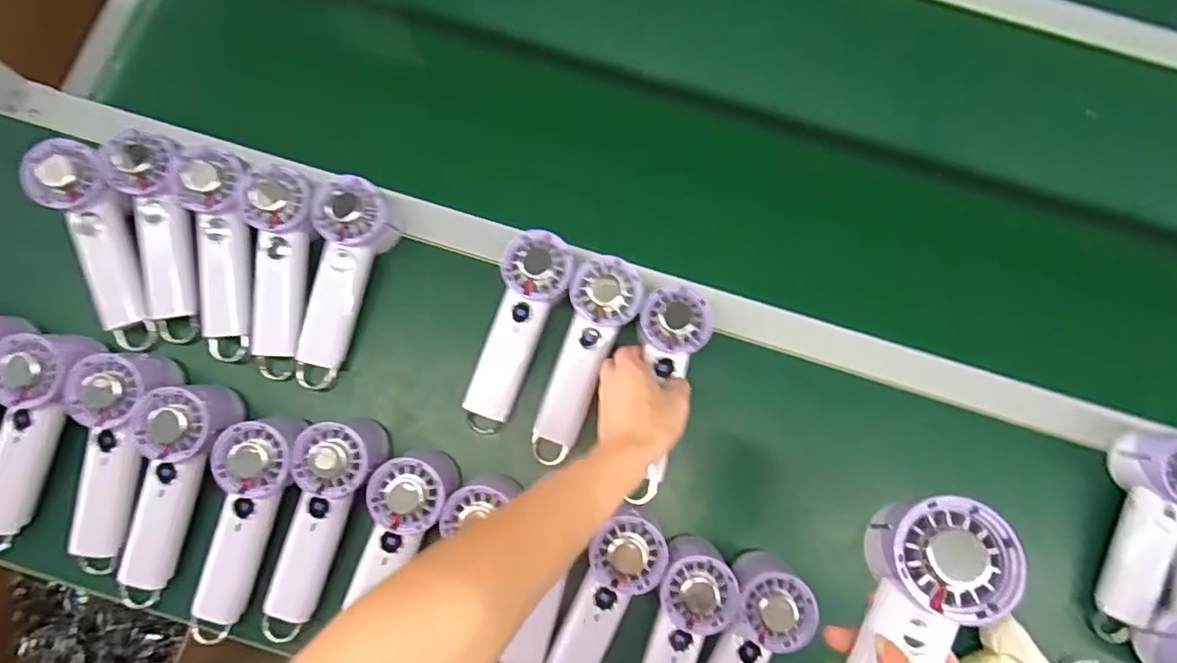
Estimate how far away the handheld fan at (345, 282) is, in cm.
58.8
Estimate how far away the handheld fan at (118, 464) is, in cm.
55.7
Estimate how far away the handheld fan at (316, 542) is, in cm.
55.0
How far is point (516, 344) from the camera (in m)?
0.548
